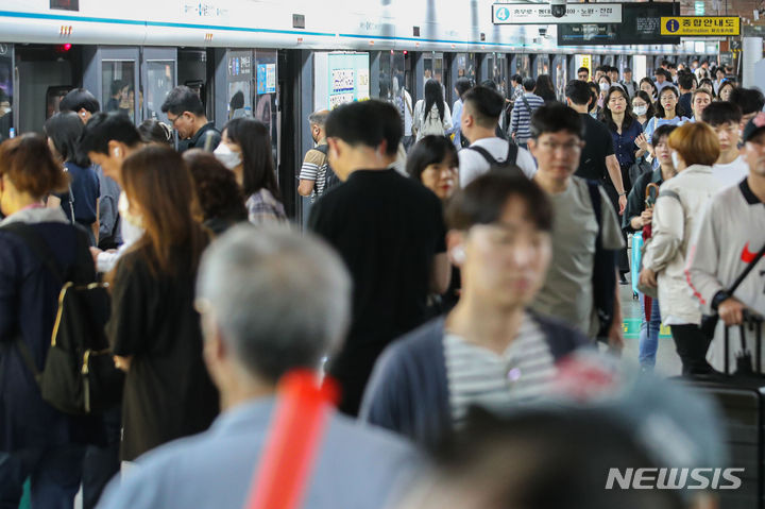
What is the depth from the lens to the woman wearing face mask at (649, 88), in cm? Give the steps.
Opposite edges: (639, 80), (656, 97)
Real span across the line of sight: about 35.3 cm
Span in pixels = sqrt((656 - 639)^2 + (97 - 80)^2) = 24 px
Focal length: about 2340 px
Depth = focal length * real span / span in pixels = 2340 * 35.3 / 24 = 3441.8 cm
